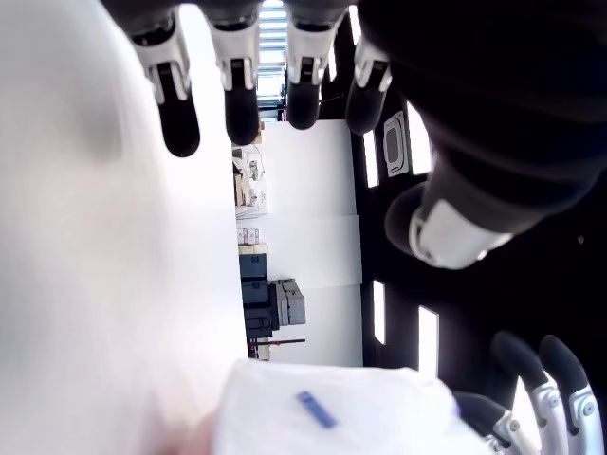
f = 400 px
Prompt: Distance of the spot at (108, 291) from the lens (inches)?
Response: 4.0 inches

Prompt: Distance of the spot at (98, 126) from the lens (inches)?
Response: 3.8 inches

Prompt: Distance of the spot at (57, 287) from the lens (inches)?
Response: 2.8 inches

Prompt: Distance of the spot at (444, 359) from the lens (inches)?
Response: 126.1 inches

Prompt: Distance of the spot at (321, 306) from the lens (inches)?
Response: 187.0 inches

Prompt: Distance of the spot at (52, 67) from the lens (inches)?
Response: 2.6 inches

